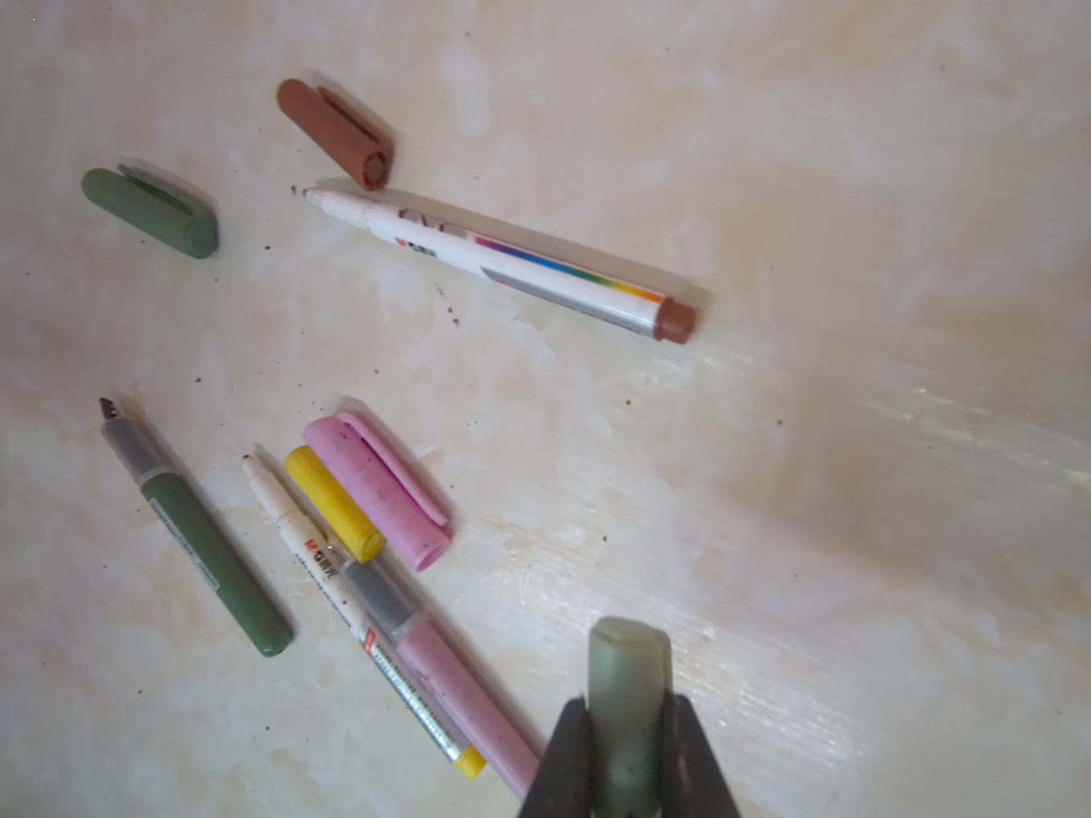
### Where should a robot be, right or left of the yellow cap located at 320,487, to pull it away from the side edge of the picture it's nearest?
right

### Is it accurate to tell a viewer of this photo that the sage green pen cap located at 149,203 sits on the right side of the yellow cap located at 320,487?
no

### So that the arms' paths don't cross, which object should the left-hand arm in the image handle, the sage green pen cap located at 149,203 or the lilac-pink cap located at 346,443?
the sage green pen cap

